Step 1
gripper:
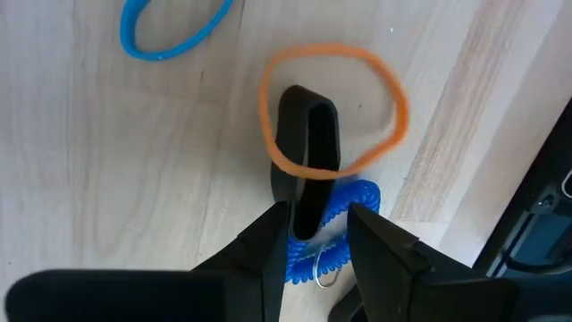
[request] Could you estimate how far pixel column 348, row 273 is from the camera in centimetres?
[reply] 16.0
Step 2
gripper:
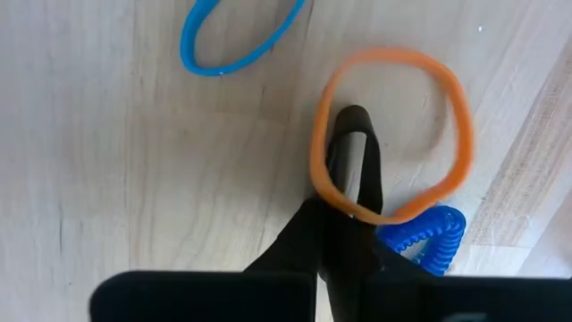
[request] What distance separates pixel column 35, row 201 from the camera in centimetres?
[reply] 7.9
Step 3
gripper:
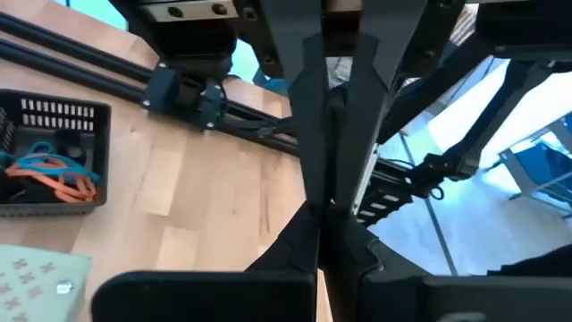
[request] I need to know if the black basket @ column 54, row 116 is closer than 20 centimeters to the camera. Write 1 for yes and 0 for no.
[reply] 0
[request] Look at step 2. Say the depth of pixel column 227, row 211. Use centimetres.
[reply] 9.2
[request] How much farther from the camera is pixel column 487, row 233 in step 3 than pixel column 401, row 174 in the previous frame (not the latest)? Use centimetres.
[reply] 241.7
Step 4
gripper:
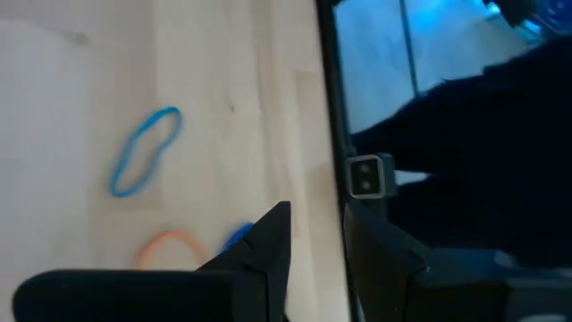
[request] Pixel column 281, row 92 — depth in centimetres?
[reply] 30.2
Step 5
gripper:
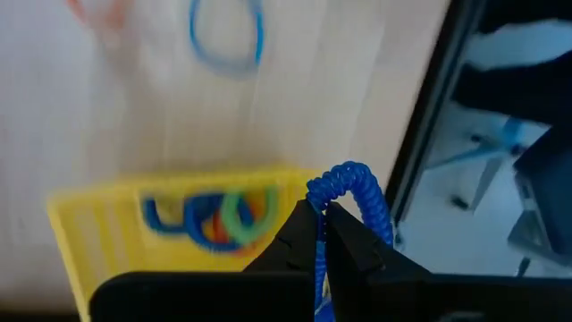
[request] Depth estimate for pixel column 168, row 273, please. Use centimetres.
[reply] 3.6
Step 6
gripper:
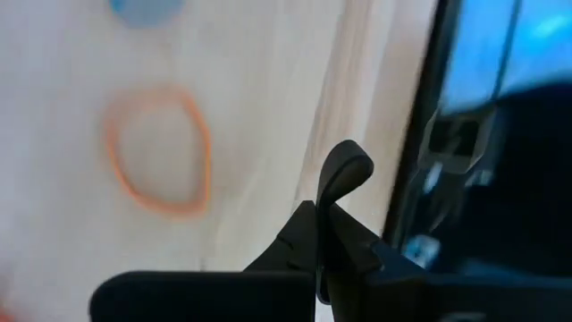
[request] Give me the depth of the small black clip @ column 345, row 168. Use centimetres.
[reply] 9.4
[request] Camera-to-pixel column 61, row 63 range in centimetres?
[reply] 12.6
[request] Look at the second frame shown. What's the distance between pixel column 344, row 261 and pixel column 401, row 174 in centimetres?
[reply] 4.2
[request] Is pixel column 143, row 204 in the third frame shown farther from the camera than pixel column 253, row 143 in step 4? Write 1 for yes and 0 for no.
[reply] 1
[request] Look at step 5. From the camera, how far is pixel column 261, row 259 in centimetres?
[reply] 6.4
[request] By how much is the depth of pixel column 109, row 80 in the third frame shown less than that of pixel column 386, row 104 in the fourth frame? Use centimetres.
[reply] 130.7
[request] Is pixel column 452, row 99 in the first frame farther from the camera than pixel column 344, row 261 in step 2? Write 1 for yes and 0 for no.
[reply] 1
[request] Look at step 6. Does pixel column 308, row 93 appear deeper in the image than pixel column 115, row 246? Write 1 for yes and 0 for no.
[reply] 1
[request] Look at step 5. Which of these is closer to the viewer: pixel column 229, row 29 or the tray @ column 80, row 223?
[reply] tray @ column 80, row 223
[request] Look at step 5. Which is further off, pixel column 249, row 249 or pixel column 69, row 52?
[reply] pixel column 249, row 249
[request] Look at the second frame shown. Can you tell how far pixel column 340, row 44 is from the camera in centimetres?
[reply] 7.5
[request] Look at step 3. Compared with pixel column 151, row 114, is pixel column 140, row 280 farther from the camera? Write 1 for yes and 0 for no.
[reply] 0
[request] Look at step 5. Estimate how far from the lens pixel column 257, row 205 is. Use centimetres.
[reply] 21.0
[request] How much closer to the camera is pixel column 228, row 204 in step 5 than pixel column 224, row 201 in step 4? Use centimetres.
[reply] 4.7
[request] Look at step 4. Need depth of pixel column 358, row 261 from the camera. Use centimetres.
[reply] 8.8
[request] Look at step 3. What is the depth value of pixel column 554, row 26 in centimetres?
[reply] 11.6
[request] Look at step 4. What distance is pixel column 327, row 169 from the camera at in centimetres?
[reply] 32.4
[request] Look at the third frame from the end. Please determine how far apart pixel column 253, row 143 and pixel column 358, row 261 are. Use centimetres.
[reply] 20.0
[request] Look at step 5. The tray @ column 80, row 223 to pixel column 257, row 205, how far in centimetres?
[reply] 10.7
